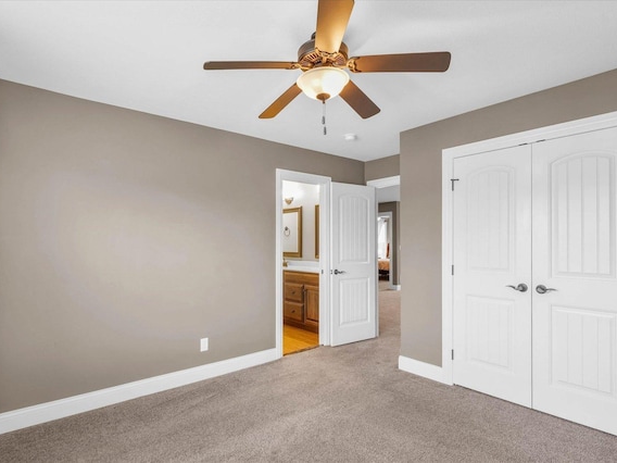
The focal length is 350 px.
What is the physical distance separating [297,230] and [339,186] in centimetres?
167

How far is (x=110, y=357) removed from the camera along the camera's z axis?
9.36 feet

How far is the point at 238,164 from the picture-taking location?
3.69 m

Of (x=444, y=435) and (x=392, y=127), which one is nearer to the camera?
(x=444, y=435)

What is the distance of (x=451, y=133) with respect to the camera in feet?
11.0

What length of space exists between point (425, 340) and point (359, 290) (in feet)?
4.18

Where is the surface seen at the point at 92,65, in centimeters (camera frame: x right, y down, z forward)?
(-143, -110, 228)

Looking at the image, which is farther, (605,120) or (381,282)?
(381,282)

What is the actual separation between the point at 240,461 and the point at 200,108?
2.67 meters

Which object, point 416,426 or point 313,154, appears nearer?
point 416,426

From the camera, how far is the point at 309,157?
4.34 m

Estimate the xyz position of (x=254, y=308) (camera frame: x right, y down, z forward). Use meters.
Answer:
(-0.58, 0.83, 3.78)

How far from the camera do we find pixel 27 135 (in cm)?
252

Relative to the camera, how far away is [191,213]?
3343mm

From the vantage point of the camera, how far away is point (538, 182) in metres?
2.82

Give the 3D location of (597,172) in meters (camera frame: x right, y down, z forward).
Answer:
(2.05, -0.42, 2.55)

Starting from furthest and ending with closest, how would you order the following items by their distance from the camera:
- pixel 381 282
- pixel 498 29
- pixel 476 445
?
pixel 381 282
pixel 476 445
pixel 498 29

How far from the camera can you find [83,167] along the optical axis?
2.76 meters

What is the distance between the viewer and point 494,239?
3.05 m

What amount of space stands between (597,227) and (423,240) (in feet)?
4.44

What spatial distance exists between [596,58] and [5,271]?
4233mm

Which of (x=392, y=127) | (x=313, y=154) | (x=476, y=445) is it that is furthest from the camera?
(x=313, y=154)

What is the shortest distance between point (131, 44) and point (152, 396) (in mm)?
2727
